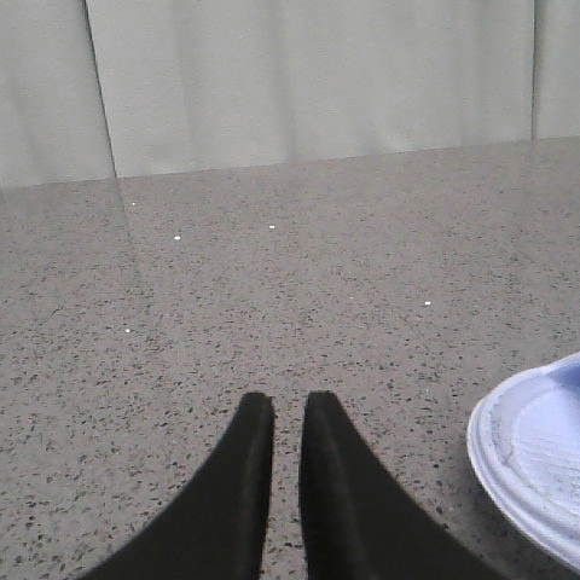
the slipper at [572, 447] left-right offset from the gripper axis:
right 9 cm
sensor-to-slipper at [572, 447] distance:
19 cm
Vertical TCP aim correction toward the slipper at [572, 447] (wrist cam):
down
